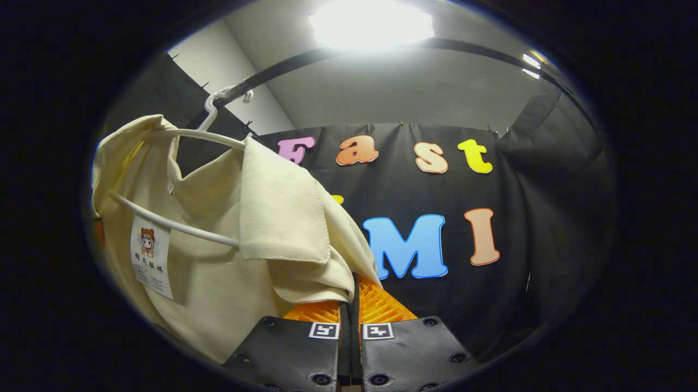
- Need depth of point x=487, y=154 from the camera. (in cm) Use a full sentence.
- Point x=487, y=154 lies at roughly 77.1 centimeters from the camera.
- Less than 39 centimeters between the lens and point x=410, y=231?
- no
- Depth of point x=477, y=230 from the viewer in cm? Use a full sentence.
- Looking through the camera, point x=477, y=230 is about 60.1 centimeters away.
